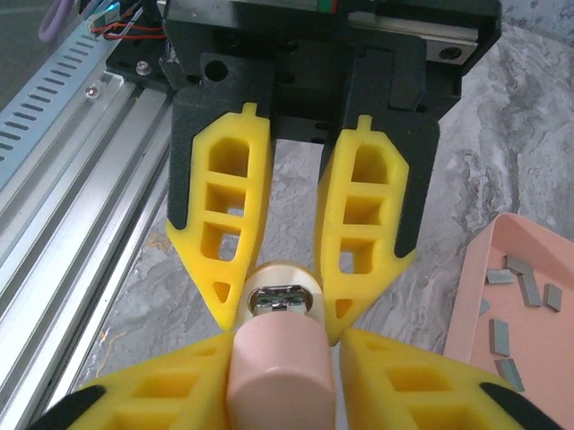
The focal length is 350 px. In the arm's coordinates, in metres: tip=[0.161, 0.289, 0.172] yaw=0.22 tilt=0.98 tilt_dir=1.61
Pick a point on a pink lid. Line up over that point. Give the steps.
Pink lid: at (280, 377)
Going straight down, the gripper lands at: (292, 347)
Error right in the picture ≈ -0.009 m
Error up in the picture ≈ -0.010 m
Picture right, in the arm's axes = (cos(yaw), sin(yaw)) = (cos(0.22), sin(0.22)) = (0.976, 0.218)
Picture up, in the arm's axes = (-sin(yaw), cos(yaw)) = (-0.218, 0.976)
Move = error right × picture right + error up × picture up = -0.009 × (0.976, 0.218) + (-0.010) × (-0.218, 0.976) = (-0.007, -0.012) m
Goal = tip + move = (0.161, 0.289) + (-0.007, -0.012) = (0.154, 0.277) m
Length of the move = √((-0.007)² + (-0.012)²) = 0.014 m
Lined up before the move (within 0.02 m)? 0.014 < 0.02, so yes
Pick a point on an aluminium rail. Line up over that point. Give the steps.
Aluminium rail: at (82, 171)
Going straight down, the gripper lands at: (292, 347)
Error right in the picture ≈ -0.128 m
Error up in the picture ≈ 0.153 m
Picture right, in the arm's axes = (cos(yaw), sin(yaw)) = (cos(0.22), sin(0.22)) = (0.976, 0.218)
Picture up, in the arm's axes = (-sin(yaw), cos(yaw)) = (-0.218, 0.976)
Move = error right × picture right + error up × picture up = -0.128 × (0.976, 0.218) + 0.153 × (-0.218, 0.976) = (-0.158, 0.121) m
Goal = tip + move = (0.161, 0.289) + (-0.158, 0.121) = (0.003, 0.410) m
Length of the move = √((-0.158)² + 0.121²) = 0.199 m
Lined up before the move (within 0.02 m)? 0.199 ≥ 0.02, so no
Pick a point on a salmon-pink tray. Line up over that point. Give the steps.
Salmon-pink tray: at (466, 313)
Going straight down, the gripper lands at: (292, 347)
Error right in the picture ≈ 0.165 m
Error up in the picture ≈ 0.045 m
Picture right, in the arm's axes = (cos(yaw), sin(yaw)) = (cos(0.22), sin(0.22)) = (0.976, 0.218)
Picture up, in the arm's axes = (-sin(yaw), cos(yaw)) = (-0.218, 0.976)
Move = error right × picture right + error up × picture up = 0.165 × (0.976, 0.218) + 0.045 × (-0.218, 0.976) = (0.151, 0.080) m
Goal = tip + move = (0.161, 0.289) + (0.151, 0.080) = (0.312, 0.369) m
Length of the move = √(0.151² + 0.080²) = 0.171 m
Lined up before the move (within 0.02 m)? 0.171 ≥ 0.02, so no
